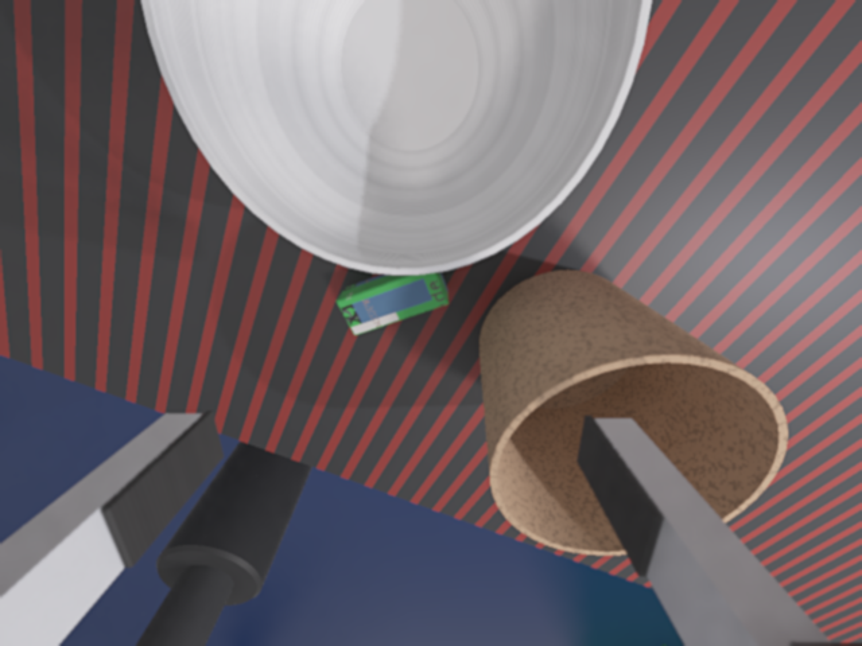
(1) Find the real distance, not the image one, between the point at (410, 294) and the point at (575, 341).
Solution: 8.1 centimetres
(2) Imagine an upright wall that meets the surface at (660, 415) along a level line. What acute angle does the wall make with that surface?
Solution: 3°
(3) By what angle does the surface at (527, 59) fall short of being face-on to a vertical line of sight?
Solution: 36°
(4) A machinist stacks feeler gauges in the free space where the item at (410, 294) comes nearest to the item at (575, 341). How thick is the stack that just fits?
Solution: 2.6 centimetres
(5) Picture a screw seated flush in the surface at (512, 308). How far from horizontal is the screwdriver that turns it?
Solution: 3°
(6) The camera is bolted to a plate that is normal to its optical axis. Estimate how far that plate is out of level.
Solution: 27°
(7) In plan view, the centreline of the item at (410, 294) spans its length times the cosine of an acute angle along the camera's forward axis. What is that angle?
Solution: 65°
